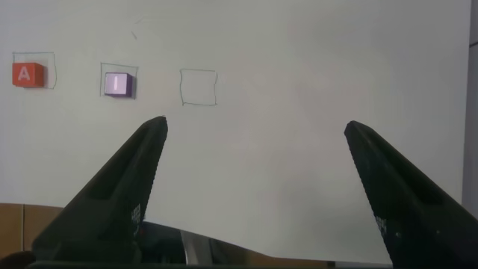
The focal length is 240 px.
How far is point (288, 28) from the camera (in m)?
0.33
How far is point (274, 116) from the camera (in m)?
0.33
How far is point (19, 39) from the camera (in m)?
0.33
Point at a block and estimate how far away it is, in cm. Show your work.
Position in the image: (27, 71)
Edges: (28, 63), (28, 87)
Size in the image = 87 − 63 = 24 px
Actual size ≈ 3.1 cm
Distance = focal length × actual size / size in the image = 240 × 3.1 / 24 = 31.0 cm
